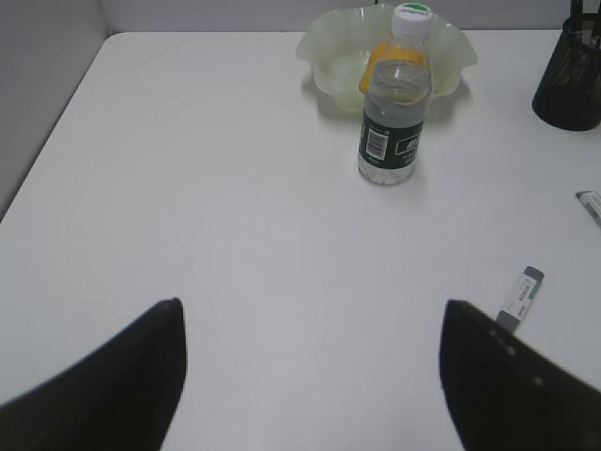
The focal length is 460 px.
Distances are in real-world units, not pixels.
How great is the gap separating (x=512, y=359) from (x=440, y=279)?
32.6cm

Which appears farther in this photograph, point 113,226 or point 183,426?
point 113,226

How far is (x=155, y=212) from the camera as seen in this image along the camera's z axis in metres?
0.455

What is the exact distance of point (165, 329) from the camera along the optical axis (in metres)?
0.104

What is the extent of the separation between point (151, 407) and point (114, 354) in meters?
0.018

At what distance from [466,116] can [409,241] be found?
21.0 centimetres

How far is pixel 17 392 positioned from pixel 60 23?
0.428m

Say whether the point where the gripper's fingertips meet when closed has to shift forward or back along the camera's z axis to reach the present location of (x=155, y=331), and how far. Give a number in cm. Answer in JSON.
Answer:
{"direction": "back", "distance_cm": 2.0}

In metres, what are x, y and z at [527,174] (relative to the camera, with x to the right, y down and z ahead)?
(0.236, -0.037, 0.485)

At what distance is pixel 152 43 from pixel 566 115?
548 millimetres

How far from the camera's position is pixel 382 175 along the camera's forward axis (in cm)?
46.6

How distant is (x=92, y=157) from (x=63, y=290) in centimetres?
17.1

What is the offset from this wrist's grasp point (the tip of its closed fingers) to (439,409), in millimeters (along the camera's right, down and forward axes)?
(96, 106, 210)

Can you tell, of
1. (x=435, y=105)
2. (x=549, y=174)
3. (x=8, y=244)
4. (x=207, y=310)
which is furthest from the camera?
(x=435, y=105)

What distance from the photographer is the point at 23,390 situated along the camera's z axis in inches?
13.48

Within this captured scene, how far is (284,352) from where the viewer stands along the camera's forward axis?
0.359 meters

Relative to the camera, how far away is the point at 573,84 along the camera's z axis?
50.0 cm

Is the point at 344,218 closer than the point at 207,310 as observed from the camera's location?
No

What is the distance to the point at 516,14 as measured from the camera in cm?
66.7

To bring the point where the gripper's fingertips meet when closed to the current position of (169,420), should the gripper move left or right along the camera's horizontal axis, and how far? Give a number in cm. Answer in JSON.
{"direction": "left", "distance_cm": 3.4}

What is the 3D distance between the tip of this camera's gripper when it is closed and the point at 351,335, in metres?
0.259

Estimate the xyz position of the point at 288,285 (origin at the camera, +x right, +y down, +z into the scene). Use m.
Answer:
(-0.010, 0.066, 0.399)

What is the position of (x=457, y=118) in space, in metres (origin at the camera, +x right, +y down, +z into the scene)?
(0.186, -0.107, 0.548)

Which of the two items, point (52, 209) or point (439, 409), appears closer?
point (439, 409)

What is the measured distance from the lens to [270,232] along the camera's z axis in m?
0.438

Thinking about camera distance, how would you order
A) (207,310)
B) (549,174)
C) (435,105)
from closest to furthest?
(207,310) → (549,174) → (435,105)

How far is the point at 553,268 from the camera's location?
40.8cm
